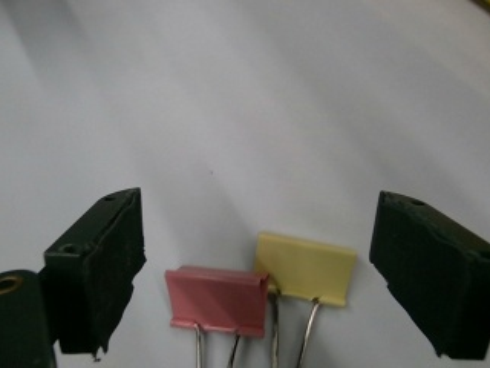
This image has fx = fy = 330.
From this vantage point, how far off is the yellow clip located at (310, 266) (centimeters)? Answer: 14.4 centimeters.
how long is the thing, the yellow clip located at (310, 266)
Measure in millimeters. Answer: 41 millimeters.
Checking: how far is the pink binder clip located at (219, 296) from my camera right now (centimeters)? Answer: 13.7 centimeters.
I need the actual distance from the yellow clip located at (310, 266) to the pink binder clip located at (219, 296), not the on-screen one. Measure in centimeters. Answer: 4.1 centimeters.
